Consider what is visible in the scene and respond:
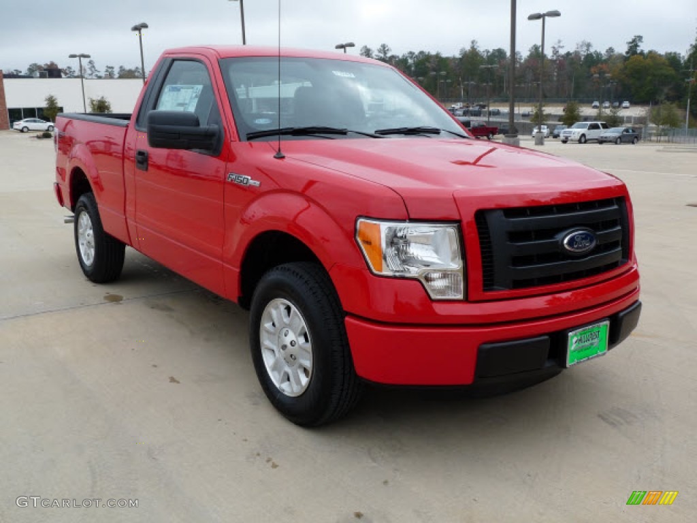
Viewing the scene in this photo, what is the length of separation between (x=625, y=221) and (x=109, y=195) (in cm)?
373

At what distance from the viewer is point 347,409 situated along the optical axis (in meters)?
3.07

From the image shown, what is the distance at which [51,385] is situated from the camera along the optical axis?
145 inches

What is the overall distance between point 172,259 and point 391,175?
1985mm

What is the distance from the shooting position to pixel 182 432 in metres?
3.18

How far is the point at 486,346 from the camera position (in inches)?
104

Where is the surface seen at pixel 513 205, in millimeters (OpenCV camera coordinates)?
(678, -228, 2721)

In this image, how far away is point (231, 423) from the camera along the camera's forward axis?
3268 millimetres

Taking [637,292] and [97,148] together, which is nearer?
[637,292]

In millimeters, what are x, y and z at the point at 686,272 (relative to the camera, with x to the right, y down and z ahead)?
(3180, 99, 6230)

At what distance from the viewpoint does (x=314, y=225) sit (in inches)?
115

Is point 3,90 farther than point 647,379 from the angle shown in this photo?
Yes

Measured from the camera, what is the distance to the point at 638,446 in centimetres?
308

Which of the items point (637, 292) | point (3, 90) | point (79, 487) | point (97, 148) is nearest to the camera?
point (79, 487)

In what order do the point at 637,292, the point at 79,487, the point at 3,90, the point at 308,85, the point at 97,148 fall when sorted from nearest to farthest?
the point at 79,487 → the point at 637,292 → the point at 308,85 → the point at 97,148 → the point at 3,90

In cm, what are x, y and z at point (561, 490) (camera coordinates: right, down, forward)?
(88, 94, 273)

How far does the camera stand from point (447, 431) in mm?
3227

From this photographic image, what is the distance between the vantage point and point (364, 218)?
2.71 meters

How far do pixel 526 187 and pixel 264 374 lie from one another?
1600 millimetres

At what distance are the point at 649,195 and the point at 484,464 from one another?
33.9 ft

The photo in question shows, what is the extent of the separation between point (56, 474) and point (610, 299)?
257 cm

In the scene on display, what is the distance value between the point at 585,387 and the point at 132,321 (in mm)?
3098
